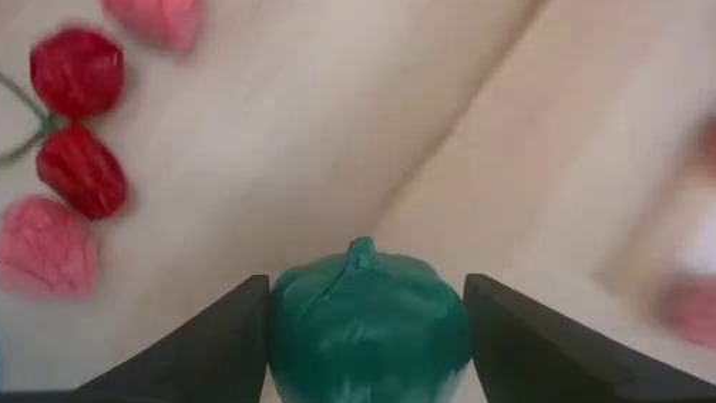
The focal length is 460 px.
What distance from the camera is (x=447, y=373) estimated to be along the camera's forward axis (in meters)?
0.09

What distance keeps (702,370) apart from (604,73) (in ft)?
0.37

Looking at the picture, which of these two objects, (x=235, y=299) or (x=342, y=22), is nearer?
(x=235, y=299)

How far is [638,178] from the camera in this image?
170 mm

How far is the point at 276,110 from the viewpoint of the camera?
0.14 m

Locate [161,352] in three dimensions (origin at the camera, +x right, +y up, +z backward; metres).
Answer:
(-0.029, -0.022, -0.065)

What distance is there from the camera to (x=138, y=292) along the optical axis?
5.23 inches

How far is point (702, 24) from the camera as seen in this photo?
17.8 centimetres

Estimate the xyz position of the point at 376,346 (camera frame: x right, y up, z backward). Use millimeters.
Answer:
(3, -27, -85)

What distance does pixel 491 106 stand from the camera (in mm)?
159

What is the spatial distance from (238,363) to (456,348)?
43mm

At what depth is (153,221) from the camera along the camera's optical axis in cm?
13.4

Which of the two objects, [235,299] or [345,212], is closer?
[235,299]

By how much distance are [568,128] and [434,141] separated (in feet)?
0.16

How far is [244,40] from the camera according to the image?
0.14 meters

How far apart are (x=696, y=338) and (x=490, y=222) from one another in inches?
3.22

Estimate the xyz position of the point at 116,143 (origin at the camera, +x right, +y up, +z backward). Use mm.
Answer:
(-72, 17, -133)

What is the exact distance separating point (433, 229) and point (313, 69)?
65mm

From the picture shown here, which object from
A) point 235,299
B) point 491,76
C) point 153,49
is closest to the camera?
point 235,299

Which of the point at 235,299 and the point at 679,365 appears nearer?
the point at 235,299

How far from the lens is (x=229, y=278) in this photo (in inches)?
5.46

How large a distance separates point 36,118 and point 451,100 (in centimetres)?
12.8

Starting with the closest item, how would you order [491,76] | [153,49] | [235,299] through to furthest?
[235,299], [153,49], [491,76]
